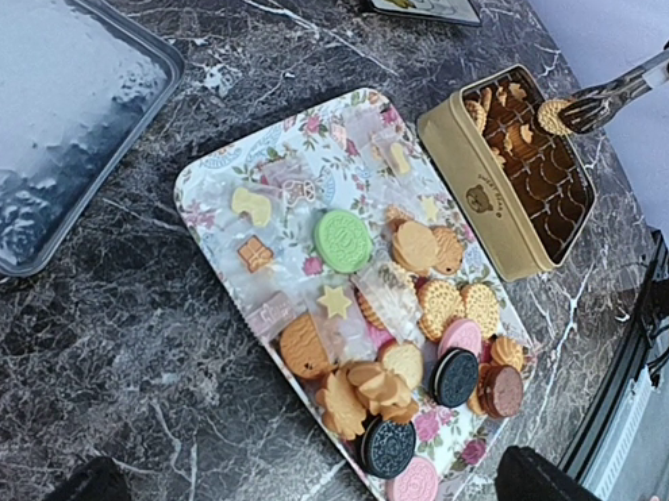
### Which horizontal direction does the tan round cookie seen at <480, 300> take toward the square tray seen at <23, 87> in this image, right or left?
left

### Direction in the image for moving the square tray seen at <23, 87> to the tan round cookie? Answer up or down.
down

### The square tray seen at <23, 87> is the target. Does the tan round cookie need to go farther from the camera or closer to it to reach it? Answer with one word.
closer

